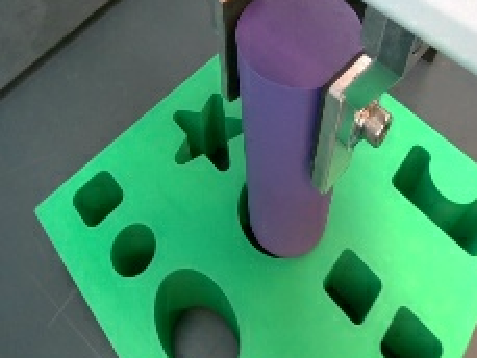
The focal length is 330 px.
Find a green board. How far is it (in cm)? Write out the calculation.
Location: (363, 336)
Endpoints: (65, 184), (466, 349)
Size in the image = √((466 − 65)² + (349 − 184)²) = 434 px
Real size ≈ 25.3 cm
Distance = focal length × real size ÷ size in the image = 330 × 25.3 ÷ 434 = 19.2 cm
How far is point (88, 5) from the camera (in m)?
0.36
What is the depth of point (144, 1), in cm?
38.3
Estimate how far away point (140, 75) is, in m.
0.33
